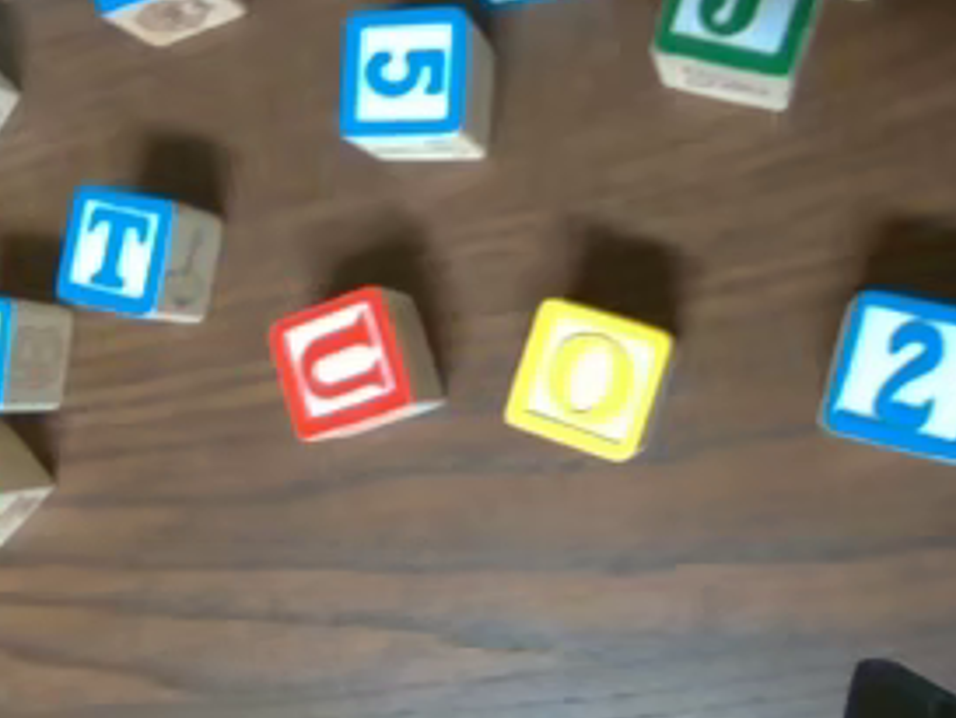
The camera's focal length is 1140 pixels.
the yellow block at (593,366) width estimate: 30 millimetres.
